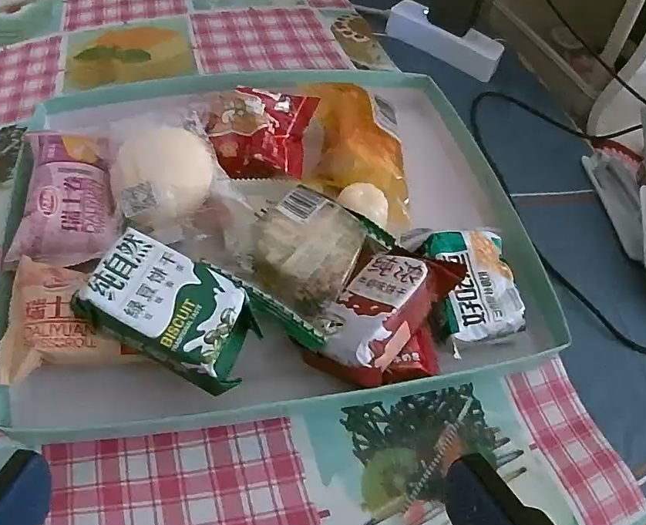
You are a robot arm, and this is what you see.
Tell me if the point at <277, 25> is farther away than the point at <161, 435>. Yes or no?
yes

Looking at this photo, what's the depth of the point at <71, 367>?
203 millimeters

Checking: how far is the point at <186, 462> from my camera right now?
194 millimeters

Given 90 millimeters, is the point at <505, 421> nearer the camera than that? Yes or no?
no

